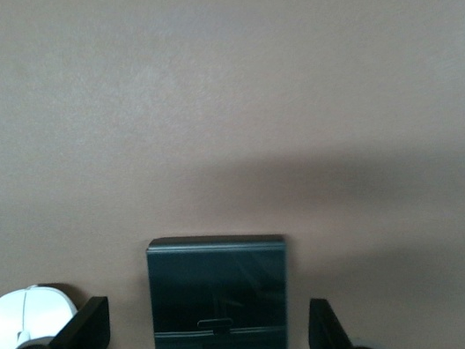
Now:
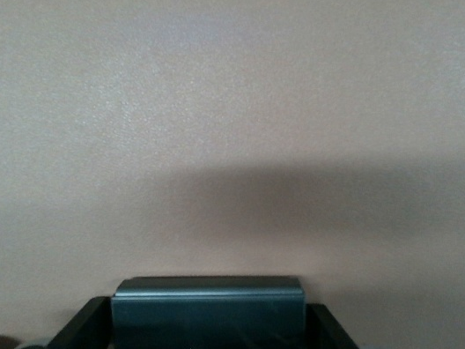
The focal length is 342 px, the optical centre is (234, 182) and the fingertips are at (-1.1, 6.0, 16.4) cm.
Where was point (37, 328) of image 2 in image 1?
[89, 277]
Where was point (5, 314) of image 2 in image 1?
[64, 267]
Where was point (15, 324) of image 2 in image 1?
[72, 275]
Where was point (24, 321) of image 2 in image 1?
[79, 272]
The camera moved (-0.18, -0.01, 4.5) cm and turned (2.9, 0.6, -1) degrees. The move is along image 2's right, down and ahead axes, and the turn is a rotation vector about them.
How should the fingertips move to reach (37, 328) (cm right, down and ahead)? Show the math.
Match in image 1: (89, 277)
Lens distortion: small
With the camera's turn undone = (89, 277) rotated by (-2.9, -0.6, 1) degrees = (81, 294)
Disparity in x = 81 − 37 = 44 px
Pixels from centre = 81 − 234 = -153 px
Depth = (focal length × move right − pixels from centre × move ahead) / disparity = (342 × (-0.18) − (-153) × 4.5) / 44 = (-61.56 − (-688.5)) / 44 = 626.94 / 44 = 14.2 cm
Right of the camera = (x − centre x) × depth / focal length = (37 − 234) × 14.2 / 342 = -8.2 cm
Down from the camera = (y − centre y) × depth / focal length = (328 − 182) × 14.2 / 342 = 6.1 cm
From the fingertips = (right, down, depth) − fingertips = (-8.2, 6.1, 14.2) − (-1.1, 6.0, 16.4) = (-7.1, 0.1, -2.2) cm
Is that point where the fingertips would close? no
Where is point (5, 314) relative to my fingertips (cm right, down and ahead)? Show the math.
Match in image 1: (64, 267)
Lens distortion: small
With the camera's turn undone = (64, 267) rotated by (-2.9, -0.6, 1) degrees = (55, 283)
Disparity in x = 55 − 5 = 50 px
Pixels from centre = 55 − 234 = -179 px
Depth = (focal length × move right − pixels from centre × move ahead) / disparity = (342 × (-0.18) − (-179) × 4.5) / 50 = (-61.56 − (-805.5)) / 50 = 743.94 / 50 = 14.9 cm
Right of the camera = (x − centre x) × depth / focal length = (5 − 234) × 14.9 / 342 = -10.0 cm
Down from the camera = (y − centre y) × depth / focal length = (314 − 182) × 14.9 / 342 = 5.8 cm
From the fingertips = (right, down, depth) − fingertips = (-10.0, 5.8, 14.9) − (-1.1, 6.0, 16.4) = (-8.9, -0.2, -1.5) cm
Is that point where the fingertips would close? no
